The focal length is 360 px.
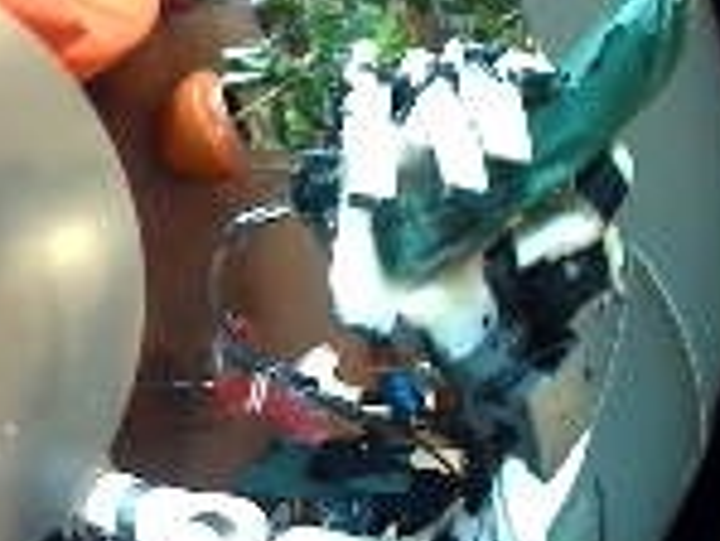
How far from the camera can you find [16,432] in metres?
0.285

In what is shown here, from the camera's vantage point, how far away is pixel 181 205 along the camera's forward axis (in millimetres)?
1983

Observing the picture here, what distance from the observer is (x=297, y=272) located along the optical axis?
400.9 cm

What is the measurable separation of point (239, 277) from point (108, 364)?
2.225 m

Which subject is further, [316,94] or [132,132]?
[132,132]

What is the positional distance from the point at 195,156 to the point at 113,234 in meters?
1.413

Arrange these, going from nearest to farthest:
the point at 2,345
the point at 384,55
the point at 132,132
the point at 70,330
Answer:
the point at 2,345 < the point at 70,330 < the point at 384,55 < the point at 132,132

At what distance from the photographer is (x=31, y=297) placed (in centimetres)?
32.5

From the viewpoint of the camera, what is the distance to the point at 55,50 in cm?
61.1

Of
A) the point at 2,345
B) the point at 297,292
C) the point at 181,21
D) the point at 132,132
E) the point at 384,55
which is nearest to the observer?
the point at 2,345

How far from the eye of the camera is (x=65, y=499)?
0.347m

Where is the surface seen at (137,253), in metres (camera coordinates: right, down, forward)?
(-0.371, -0.022, 0.556)

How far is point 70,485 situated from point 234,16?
16.530ft

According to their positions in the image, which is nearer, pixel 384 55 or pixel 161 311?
pixel 384 55

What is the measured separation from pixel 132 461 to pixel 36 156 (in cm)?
150.5

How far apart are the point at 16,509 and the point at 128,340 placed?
311mm

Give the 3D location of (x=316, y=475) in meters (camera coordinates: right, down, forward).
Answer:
(-0.143, 1.376, 2.491)

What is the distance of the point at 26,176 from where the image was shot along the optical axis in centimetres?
32.6

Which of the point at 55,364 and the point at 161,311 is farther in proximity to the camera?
the point at 161,311

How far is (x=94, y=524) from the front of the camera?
1.333 feet

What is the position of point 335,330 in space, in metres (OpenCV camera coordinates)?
(-0.298, 0.798, 5.262)

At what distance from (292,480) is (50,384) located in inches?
96.83

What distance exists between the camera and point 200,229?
2.165 meters
